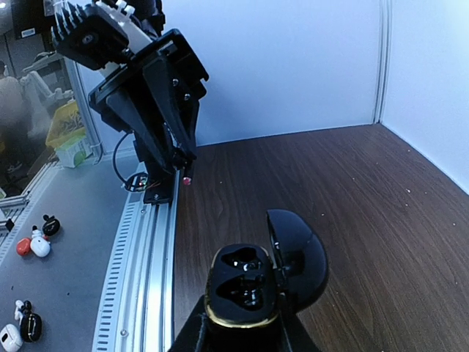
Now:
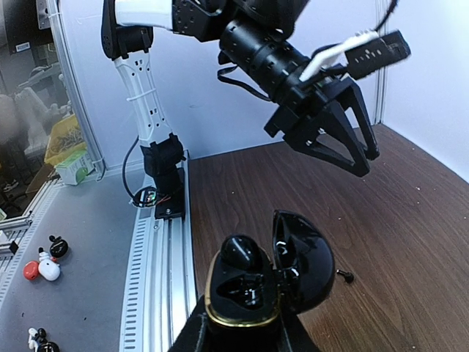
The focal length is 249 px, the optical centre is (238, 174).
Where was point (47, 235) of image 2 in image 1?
[42, 214]
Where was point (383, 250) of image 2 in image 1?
[363, 250]
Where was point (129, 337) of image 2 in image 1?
[106, 314]
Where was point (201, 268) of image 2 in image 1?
[180, 253]
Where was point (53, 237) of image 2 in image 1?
[47, 216]
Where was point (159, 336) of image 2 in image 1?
[133, 314]
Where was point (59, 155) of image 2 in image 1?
[60, 139]
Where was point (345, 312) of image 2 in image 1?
[316, 308]
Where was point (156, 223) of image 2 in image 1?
[144, 207]
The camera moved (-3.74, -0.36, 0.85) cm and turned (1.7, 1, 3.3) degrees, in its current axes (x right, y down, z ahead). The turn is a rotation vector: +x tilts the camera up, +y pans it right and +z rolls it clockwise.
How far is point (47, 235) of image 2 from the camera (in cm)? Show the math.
Same point in image 1: (42, 214)
Lens distortion: too large to triangulate
Depth by eye ≈ 50.1 cm
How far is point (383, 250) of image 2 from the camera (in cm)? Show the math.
Same point in image 1: (363, 250)
Lens distortion: too large to triangulate
Depth by eye ≈ 37.3 cm
